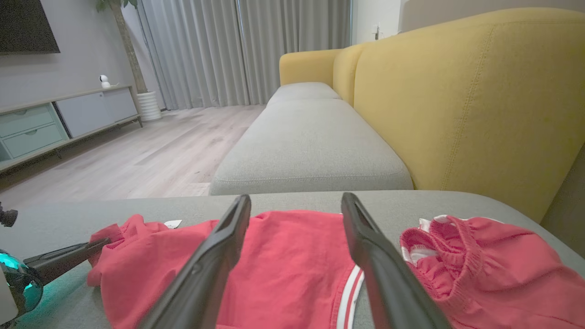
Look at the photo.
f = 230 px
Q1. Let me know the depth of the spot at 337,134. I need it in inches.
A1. Approximately 30.1 inches.

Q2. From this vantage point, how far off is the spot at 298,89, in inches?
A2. Looks like 77.5 inches.

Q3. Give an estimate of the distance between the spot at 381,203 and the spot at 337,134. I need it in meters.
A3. My estimate is 0.432 meters.

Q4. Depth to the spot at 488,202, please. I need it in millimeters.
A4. 393 millimeters, roughly.

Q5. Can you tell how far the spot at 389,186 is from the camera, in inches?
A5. That's 22.2 inches.

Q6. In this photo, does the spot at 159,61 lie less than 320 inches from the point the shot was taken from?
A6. yep

